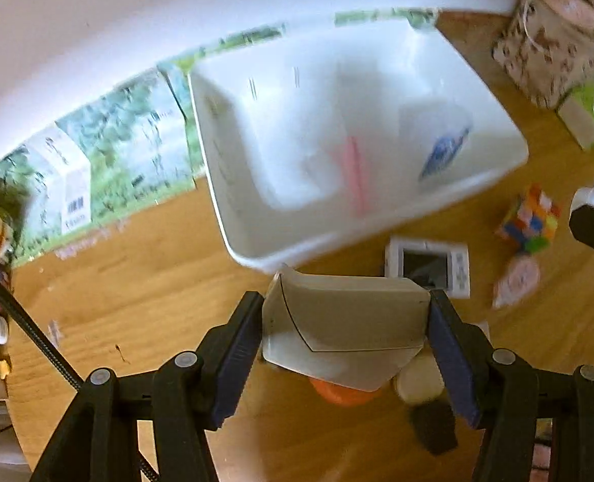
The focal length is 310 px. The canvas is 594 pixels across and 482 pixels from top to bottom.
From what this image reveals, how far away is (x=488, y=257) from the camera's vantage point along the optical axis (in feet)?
0.999

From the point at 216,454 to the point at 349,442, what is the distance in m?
0.134

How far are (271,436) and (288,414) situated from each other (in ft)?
0.101

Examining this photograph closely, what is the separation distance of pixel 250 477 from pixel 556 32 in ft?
2.205

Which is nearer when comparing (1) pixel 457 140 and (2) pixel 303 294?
(2) pixel 303 294

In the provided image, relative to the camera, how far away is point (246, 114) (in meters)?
0.370

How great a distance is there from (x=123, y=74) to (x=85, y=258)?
22.0cm

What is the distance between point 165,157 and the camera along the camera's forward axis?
0.359 metres

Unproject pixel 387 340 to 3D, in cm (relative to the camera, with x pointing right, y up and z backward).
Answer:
(3.0, -3.5, -10.0)

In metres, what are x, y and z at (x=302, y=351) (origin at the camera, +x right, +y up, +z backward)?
(0.001, -0.037, -0.100)

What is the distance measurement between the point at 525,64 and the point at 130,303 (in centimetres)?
64.7

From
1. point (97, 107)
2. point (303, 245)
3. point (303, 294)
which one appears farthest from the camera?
point (97, 107)

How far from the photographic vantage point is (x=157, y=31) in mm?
243

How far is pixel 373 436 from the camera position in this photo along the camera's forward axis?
0.846ft

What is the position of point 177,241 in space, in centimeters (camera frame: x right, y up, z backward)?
(-13.2, -0.2, -32.7)

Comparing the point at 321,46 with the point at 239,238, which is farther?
the point at 321,46

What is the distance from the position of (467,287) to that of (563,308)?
0.539ft

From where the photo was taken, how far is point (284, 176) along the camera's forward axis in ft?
1.120

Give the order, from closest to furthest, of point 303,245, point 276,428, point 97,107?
point 303,245
point 276,428
point 97,107

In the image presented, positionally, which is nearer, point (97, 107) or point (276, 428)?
point (276, 428)

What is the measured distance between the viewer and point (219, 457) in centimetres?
25.7

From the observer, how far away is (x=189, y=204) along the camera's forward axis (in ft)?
1.112

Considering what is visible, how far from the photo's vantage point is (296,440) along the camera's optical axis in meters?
0.262
